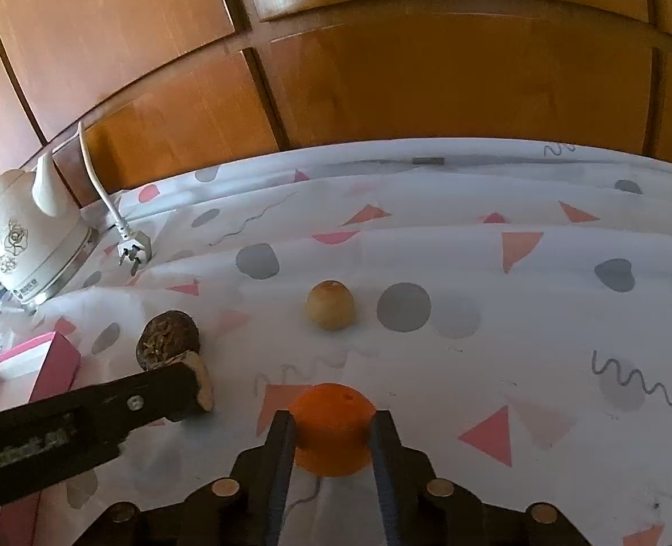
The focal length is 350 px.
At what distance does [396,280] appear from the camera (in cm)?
20.2

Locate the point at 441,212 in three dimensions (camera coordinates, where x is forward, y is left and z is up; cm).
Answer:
(24.3, -7.6, 4.5)

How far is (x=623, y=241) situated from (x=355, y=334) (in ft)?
0.577

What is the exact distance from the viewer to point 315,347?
0.185 metres

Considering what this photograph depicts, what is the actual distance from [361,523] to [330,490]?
0.065ft

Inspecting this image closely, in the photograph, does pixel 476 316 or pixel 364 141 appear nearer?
pixel 476 316

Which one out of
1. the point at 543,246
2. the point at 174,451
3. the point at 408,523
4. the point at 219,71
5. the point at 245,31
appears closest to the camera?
the point at 408,523

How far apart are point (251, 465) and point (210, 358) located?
4.80 inches

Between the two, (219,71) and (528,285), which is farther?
(219,71)

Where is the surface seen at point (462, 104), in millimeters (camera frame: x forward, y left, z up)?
(279, -113, 157)

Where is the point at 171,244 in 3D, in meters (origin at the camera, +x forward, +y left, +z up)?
(0.310, 0.155, 0.031)

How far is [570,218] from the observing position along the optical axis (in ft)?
0.710

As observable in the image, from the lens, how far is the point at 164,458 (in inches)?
5.75

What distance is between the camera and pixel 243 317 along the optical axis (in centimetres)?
21.1

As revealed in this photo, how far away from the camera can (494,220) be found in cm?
23.2

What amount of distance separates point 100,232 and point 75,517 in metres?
0.390

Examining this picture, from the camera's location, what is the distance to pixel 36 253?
30.3 cm

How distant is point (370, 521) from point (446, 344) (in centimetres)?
9.3

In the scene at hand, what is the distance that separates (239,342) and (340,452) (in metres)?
0.110

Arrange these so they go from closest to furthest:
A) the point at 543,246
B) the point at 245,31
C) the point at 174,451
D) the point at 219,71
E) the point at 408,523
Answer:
the point at 408,523, the point at 174,451, the point at 543,246, the point at 245,31, the point at 219,71

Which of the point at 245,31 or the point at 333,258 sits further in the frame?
the point at 245,31

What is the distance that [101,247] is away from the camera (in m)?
0.365

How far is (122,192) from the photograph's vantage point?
393 millimetres
